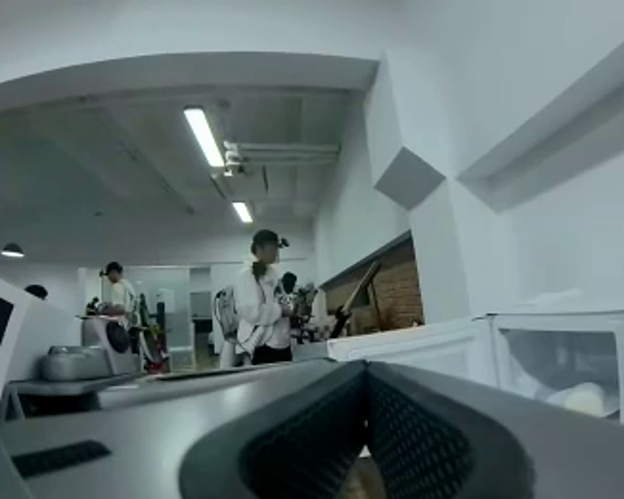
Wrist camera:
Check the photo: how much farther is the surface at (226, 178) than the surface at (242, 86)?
166 centimetres

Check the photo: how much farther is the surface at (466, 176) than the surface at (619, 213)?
49 centimetres

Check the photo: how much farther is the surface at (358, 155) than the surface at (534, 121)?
198 centimetres

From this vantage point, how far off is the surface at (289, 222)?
584 centimetres

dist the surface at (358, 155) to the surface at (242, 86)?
133 centimetres

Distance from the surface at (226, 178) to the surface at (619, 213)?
440 centimetres

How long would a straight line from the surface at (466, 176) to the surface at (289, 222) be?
501 centimetres

